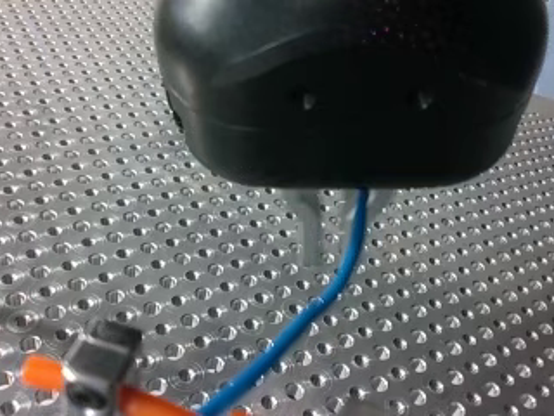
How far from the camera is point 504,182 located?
452 mm

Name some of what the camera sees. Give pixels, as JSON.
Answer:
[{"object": "connector", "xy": [96, 368]}]

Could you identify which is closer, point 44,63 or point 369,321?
point 369,321

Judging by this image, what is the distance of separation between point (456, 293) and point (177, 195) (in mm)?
189

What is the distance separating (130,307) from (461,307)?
19.4 cm

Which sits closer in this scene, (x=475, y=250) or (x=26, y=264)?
(x=26, y=264)

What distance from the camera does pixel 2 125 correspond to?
1.196ft

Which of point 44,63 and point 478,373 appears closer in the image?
point 478,373

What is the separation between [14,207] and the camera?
1.021 feet

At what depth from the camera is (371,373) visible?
10.45 inches

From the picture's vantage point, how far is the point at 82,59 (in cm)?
46.3

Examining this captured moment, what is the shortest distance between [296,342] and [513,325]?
5.49 inches

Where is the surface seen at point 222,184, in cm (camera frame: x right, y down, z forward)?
(-3.8, -1.6, 36.6)

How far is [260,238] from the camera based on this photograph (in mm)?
331

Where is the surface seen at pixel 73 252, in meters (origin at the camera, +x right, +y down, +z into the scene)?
(-0.110, 0.024, 0.289)

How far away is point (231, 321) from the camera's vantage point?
0.896 ft

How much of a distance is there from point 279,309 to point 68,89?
0.258 m

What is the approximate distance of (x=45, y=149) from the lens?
353 mm
